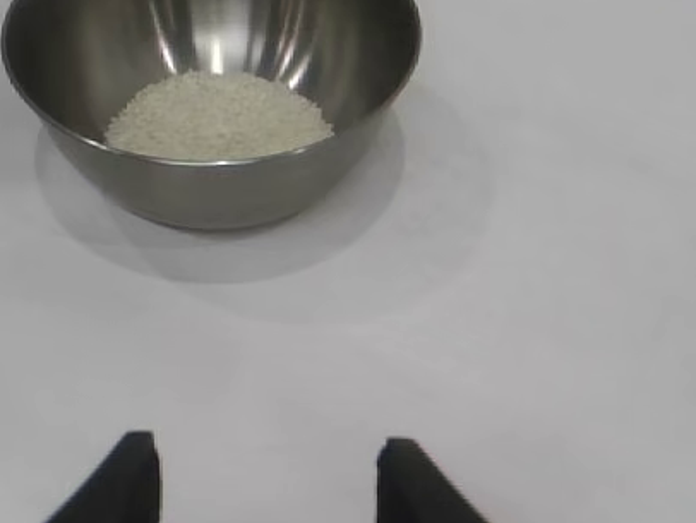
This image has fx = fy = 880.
Checking: how far is the rice container near (211, 48) from the point at (573, 268)? No need to be exact. Don't use digits. two hundred three millimetres
what is distance of the point at (79, 213) to the camera
No need to be exact. Don't use digits. three hundred eighty-three millimetres
Tell me if the point at (595, 180) is farther away than the point at (470, 357). (yes/no) yes
If you stretched a string from the point at (187, 223) straight to the point at (184, 264), how long would it be? No need to be exact. Don't use digits. twenty-one millimetres
